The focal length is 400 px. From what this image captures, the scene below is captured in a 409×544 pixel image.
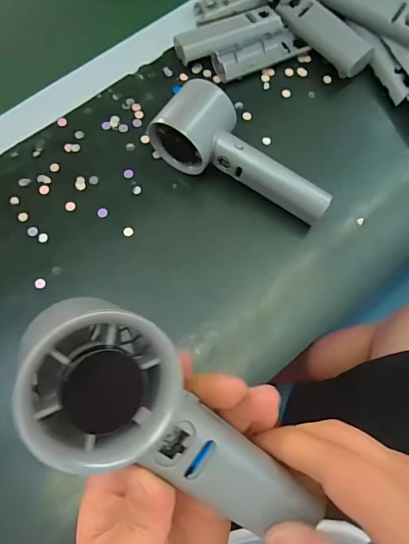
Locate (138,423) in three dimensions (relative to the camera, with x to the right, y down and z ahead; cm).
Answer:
(-2.5, 5.7, 15.2)

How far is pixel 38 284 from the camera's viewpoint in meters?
0.328

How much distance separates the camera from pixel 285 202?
332mm

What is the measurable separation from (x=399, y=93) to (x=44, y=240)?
0.351 metres

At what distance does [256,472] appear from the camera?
0.593 feet

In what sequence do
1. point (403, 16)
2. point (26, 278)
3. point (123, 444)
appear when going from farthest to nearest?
point (403, 16), point (26, 278), point (123, 444)

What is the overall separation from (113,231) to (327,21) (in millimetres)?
285

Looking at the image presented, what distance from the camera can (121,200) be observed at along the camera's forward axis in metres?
0.353

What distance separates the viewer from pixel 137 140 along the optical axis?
373 mm

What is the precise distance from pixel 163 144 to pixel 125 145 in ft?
0.144

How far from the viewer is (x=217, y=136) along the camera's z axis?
326 millimetres

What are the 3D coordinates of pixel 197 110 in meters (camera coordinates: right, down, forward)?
(-0.005, -0.129, 0.321)

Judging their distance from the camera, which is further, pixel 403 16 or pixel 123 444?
pixel 403 16

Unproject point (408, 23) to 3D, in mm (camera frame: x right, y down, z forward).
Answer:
(187, -228, 369)

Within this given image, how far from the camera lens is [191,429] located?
164mm

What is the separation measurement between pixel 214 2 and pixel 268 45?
0.077m

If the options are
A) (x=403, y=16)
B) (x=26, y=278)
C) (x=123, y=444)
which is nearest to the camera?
(x=123, y=444)

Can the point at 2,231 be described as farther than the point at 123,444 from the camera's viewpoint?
Yes

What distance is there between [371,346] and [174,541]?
55.9cm

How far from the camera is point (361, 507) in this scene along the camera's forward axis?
17.3 cm

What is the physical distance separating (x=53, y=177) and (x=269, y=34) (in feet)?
0.829

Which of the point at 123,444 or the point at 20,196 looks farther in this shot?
the point at 20,196

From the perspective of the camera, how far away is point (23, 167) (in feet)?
1.190
